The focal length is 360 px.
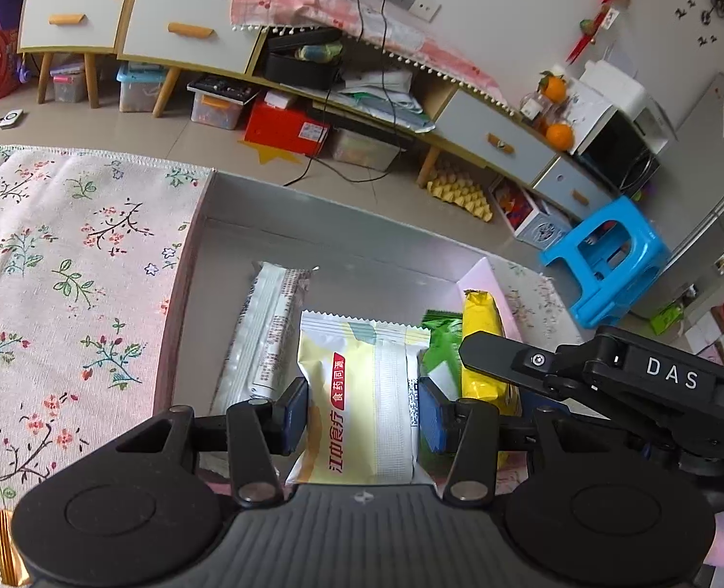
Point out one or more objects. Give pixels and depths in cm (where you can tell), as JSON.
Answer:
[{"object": "pale yellow packet", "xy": [360, 399], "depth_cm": 13.6}, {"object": "open pink box", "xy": [192, 245]}, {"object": "white bar", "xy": [263, 331], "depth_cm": 18.1}, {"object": "floral worktop", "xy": [75, 265], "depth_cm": 17.5}]

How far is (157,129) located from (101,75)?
0.30 meters

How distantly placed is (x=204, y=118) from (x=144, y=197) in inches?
32.01

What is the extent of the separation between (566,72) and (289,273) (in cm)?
141.6

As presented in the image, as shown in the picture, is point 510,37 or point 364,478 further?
point 510,37

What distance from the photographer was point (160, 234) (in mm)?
223

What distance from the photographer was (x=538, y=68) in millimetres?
1028

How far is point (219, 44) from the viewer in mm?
679

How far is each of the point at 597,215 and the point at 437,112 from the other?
29.68 inches

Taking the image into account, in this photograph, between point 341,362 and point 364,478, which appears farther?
point 341,362

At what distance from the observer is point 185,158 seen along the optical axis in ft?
2.54

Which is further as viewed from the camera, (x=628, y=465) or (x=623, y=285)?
(x=623, y=285)

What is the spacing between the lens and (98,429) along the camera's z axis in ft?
0.44

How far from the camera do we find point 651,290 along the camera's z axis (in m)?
1.45

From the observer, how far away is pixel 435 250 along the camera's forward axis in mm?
313

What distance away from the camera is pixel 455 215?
3.855 feet

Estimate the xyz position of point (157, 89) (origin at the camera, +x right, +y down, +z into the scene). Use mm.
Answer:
(-573, -578, 768)

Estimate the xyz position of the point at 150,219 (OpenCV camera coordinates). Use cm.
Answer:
(-15.3, -5.5, 22.4)
